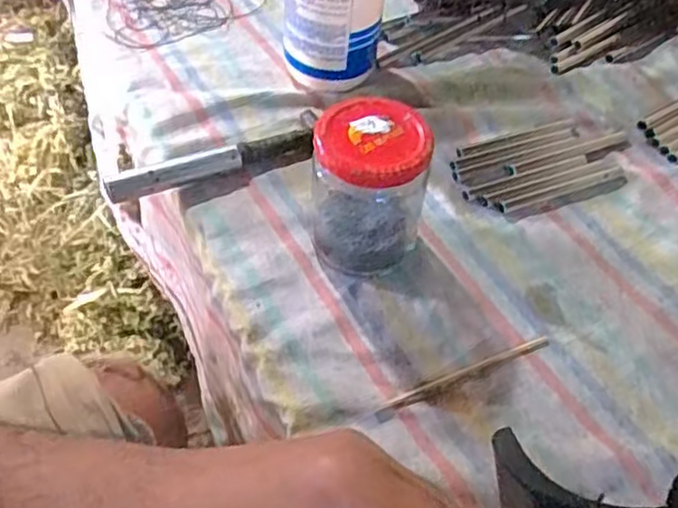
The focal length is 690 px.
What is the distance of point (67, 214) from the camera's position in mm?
991

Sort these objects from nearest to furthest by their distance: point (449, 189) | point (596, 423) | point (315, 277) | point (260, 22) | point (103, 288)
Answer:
1. point (596, 423)
2. point (315, 277)
3. point (449, 189)
4. point (260, 22)
5. point (103, 288)

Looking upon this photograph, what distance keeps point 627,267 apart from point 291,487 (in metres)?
0.311

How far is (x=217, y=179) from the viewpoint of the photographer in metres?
0.471

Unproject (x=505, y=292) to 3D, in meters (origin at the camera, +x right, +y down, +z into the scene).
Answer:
(0.104, 0.024, 0.429)

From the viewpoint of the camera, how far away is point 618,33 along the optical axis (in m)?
0.590

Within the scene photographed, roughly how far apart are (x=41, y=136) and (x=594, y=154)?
821 mm

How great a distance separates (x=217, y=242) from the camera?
444mm

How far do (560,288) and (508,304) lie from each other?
36 millimetres

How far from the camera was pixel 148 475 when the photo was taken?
0.733ft

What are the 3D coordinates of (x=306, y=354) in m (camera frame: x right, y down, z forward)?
(-0.019, 0.057, 0.392)

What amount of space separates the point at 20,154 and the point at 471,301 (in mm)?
845

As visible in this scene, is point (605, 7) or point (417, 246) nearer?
point (417, 246)

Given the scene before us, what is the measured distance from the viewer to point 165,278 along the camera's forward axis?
1.963ft

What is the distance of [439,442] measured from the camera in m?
0.363

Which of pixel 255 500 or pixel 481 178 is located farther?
pixel 481 178

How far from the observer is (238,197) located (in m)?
0.468

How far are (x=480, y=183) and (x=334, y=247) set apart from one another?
12.3 centimetres

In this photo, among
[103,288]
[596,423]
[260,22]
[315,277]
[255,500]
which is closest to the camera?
[255,500]

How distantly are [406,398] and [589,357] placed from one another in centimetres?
11.3

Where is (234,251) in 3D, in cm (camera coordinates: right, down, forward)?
(-6.7, -0.1, 44.0)

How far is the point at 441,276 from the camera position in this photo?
43.3 cm

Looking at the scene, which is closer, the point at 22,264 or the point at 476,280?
the point at 476,280
